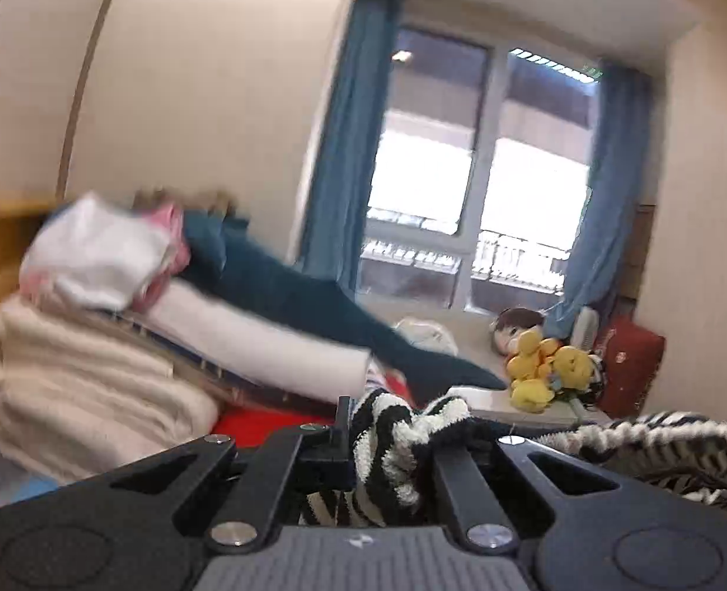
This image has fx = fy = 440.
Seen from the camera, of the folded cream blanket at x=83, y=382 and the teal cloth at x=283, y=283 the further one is the teal cloth.
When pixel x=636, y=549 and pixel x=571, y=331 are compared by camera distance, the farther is pixel x=571, y=331.
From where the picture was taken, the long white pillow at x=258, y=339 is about 98 cm away.
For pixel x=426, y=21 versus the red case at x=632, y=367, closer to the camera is the red case at x=632, y=367.
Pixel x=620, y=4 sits 138 cm from the camera.
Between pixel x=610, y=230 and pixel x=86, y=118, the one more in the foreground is pixel x=86, y=118.
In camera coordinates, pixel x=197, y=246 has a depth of 101 cm.
